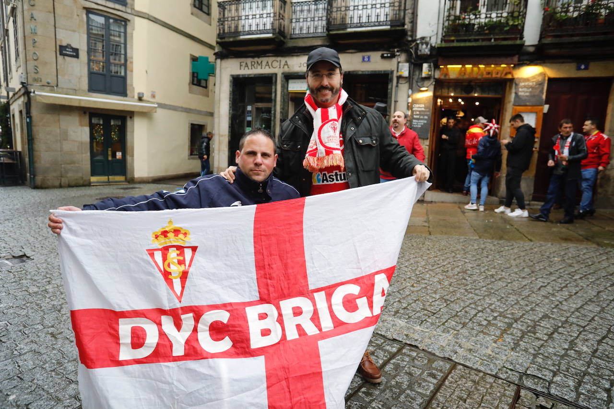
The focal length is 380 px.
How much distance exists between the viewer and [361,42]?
1176cm

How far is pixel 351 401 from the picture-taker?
225 centimetres

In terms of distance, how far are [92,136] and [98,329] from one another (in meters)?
14.6

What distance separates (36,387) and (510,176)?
8.53 metres

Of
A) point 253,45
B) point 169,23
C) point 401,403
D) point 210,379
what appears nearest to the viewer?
point 210,379

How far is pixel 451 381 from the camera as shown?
2.43 metres

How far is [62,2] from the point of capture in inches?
499

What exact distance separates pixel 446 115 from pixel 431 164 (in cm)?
157

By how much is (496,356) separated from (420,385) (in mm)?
716

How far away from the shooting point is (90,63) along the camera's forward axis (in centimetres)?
1373

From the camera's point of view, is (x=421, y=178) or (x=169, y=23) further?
(x=169, y=23)

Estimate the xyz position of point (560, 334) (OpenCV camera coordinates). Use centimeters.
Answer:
(203, 104, 305)

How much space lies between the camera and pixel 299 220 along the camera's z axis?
2074 millimetres

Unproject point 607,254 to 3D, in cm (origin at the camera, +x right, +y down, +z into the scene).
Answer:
(434, 72, 550)

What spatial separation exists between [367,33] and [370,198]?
415 inches

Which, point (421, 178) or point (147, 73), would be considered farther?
point (147, 73)

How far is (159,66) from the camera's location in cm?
1556

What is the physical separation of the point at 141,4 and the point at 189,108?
180 inches

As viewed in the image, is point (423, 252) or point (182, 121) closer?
point (423, 252)

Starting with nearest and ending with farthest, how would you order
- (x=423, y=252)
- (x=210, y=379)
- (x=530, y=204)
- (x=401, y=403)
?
(x=210, y=379) < (x=401, y=403) < (x=423, y=252) < (x=530, y=204)

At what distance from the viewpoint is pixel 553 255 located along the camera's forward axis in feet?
17.6

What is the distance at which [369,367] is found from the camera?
2.43 metres

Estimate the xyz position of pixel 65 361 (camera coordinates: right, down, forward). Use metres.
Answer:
(-1.63, 1.06, 2.58)
